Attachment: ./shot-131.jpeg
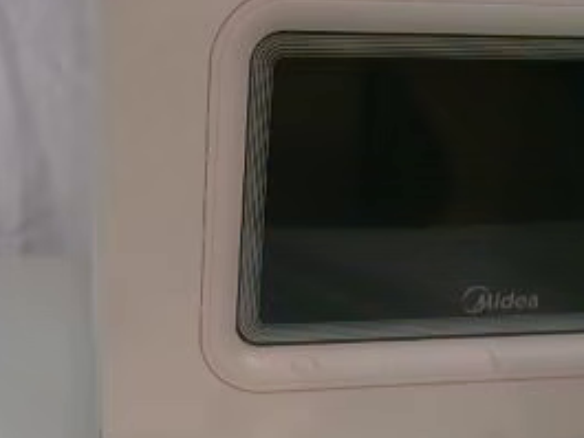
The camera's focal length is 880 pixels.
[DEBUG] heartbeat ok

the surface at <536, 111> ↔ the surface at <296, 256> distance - 10.7 centimetres
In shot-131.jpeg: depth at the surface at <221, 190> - 32.2 centimetres
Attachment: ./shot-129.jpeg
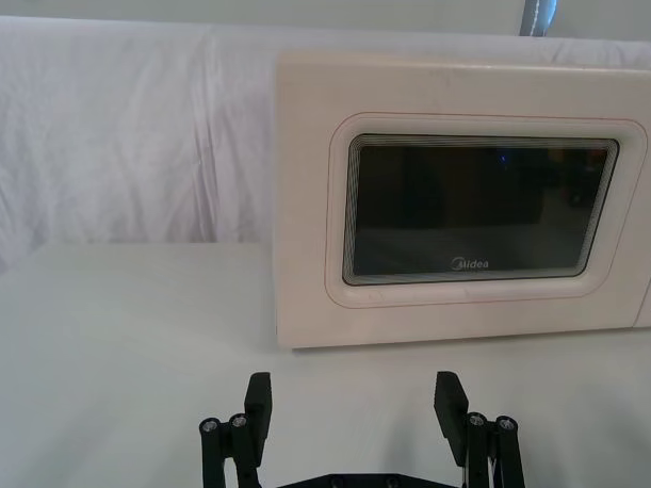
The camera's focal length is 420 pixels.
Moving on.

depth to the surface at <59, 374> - 35.8 centimetres
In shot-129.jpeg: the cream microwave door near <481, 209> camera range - 34.6 centimetres
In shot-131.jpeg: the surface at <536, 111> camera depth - 34.6 centimetres
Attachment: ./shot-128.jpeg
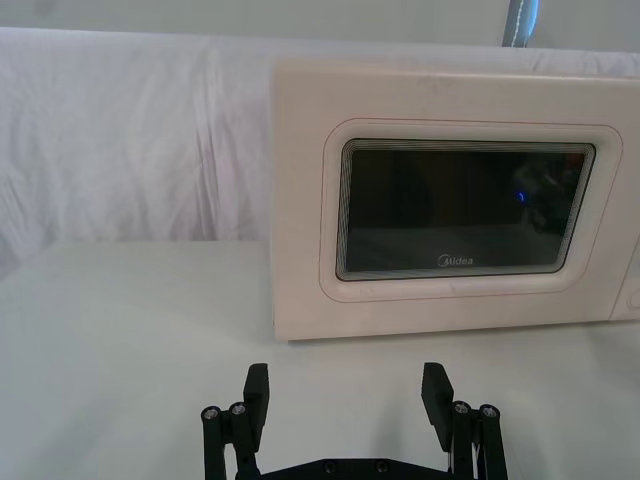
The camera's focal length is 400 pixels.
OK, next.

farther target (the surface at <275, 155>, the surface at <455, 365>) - The surface at <455, 365>
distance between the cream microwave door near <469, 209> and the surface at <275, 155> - 17.6 centimetres
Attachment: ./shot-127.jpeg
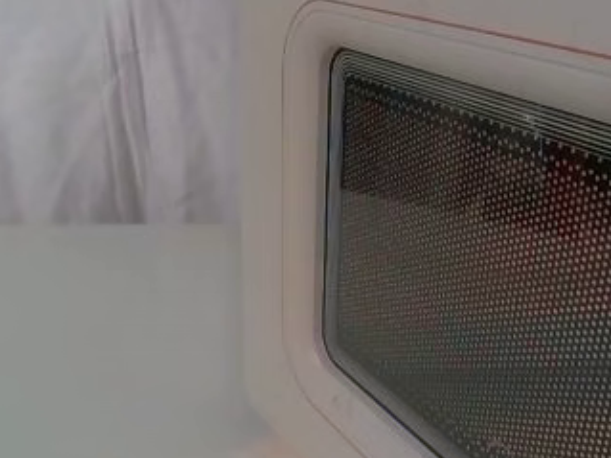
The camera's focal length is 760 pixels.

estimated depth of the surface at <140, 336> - 47.2 centimetres
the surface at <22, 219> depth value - 69.7 centimetres
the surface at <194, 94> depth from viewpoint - 66.9 centimetres
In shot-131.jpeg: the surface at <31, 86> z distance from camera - 64.7 centimetres
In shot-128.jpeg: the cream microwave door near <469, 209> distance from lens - 34.7 centimetres
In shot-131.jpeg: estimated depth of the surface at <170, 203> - 31.7 centimetres
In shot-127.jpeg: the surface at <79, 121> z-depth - 67.1 centimetres
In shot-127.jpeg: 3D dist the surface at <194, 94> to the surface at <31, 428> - 35.6 centimetres
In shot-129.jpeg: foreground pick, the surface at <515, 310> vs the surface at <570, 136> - The surface at <570, 136>
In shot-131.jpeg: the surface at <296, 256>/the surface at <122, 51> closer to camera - The surface at <122, 51>
